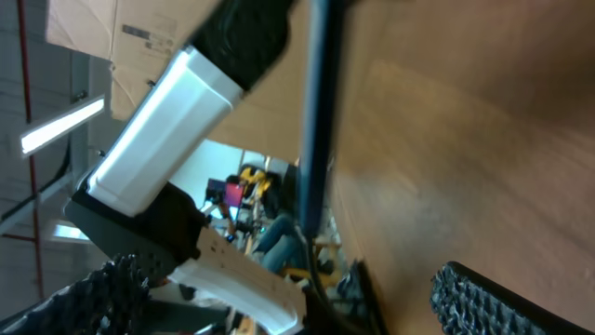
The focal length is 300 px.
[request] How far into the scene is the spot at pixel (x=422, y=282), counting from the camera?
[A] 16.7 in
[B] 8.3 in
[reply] [A] 16.7 in
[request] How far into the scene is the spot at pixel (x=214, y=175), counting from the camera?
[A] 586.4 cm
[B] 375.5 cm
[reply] [B] 375.5 cm
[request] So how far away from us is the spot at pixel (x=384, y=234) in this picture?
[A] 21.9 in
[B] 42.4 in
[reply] [A] 21.9 in
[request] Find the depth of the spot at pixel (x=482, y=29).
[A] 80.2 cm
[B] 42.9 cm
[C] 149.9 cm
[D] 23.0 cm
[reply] [B] 42.9 cm
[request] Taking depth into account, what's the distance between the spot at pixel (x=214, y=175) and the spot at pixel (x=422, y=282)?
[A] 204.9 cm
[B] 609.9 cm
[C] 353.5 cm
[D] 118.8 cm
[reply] [C] 353.5 cm
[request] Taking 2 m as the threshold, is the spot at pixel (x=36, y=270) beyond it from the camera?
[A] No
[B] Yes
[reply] [B] Yes
